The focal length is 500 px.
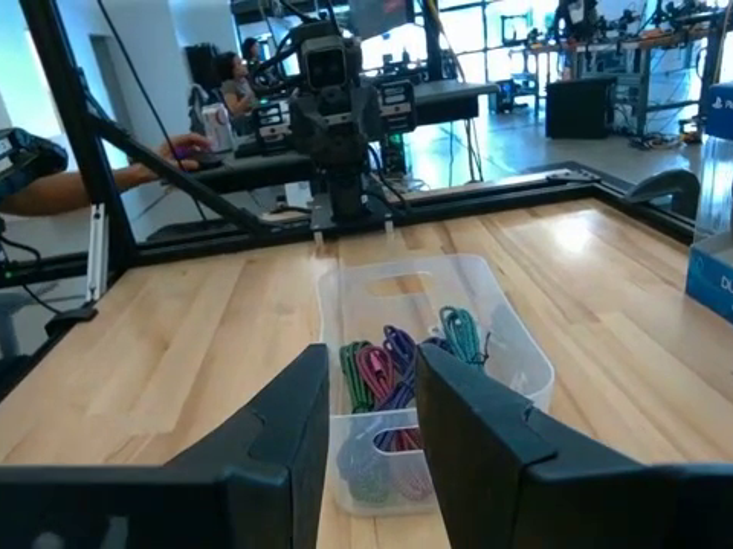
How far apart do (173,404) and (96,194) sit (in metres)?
0.45

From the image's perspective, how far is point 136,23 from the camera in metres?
4.01

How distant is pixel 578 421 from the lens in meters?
0.34

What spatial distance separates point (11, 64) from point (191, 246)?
4.13 meters

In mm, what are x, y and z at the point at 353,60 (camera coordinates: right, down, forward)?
(-16, -245, 565)

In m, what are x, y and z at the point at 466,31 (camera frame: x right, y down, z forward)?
(0.814, -1.996, 4.111)

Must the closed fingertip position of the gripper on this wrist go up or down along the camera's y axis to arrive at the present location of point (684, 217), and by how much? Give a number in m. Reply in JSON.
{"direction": "up", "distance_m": 0.086}

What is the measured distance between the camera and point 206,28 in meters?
4.11

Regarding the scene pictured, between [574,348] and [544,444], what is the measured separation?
383 mm

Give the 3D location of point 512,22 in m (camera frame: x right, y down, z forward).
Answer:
(1.195, -2.082, 4.153)

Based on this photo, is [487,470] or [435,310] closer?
[487,470]

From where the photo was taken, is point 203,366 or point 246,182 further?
point 246,182

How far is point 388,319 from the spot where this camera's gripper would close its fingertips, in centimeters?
39.3

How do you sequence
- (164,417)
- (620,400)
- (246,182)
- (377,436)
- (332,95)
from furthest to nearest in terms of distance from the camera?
(246,182), (332,95), (164,417), (620,400), (377,436)

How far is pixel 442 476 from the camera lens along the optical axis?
8.9 cm

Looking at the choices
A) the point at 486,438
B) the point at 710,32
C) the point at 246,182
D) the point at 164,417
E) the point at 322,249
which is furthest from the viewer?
the point at 710,32

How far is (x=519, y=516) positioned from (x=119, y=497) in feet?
0.16

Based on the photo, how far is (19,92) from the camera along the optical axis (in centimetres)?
370.7

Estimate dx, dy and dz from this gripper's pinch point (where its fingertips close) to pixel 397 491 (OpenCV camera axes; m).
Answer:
(0.014, 0.102, 0.166)

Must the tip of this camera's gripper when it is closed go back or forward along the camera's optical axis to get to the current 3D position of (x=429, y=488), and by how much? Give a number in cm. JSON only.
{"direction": "forward", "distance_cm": 16.5}

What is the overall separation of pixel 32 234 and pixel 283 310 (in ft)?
1.92

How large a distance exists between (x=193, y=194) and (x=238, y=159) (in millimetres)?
443

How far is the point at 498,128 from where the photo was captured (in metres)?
5.20

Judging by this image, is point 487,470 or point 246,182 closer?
point 487,470

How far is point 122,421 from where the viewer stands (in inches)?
15.56

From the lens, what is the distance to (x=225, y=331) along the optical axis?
52.0 centimetres

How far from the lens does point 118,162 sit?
75.3 centimetres
